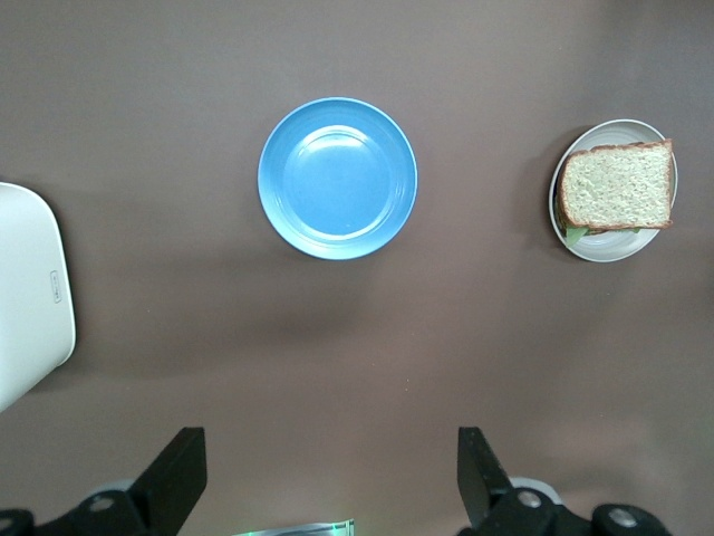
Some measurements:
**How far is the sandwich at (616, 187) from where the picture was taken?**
56.4 cm

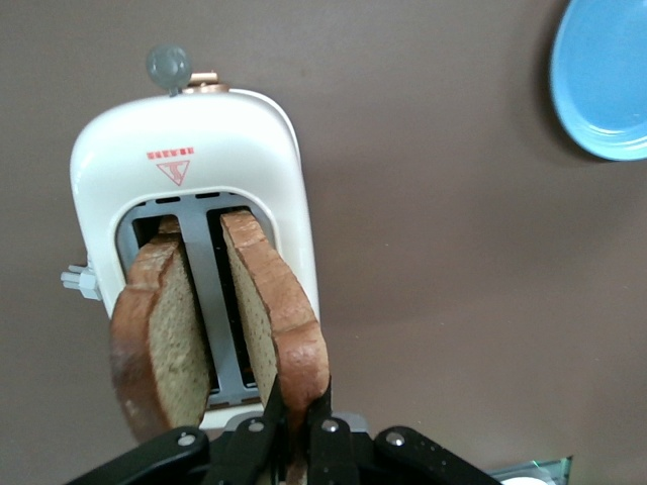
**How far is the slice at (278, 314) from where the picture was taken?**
14.3 cm

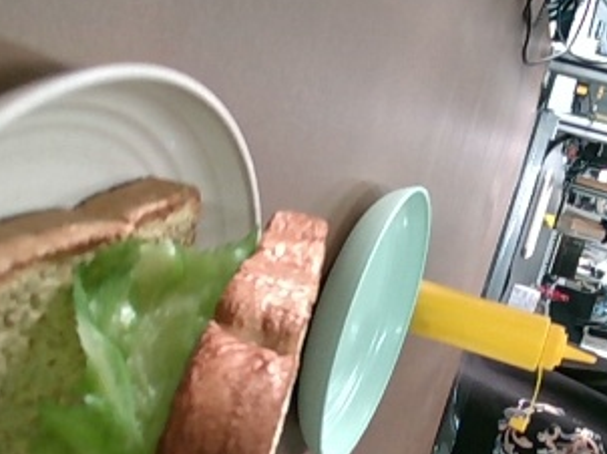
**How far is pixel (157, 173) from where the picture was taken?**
24.2 cm

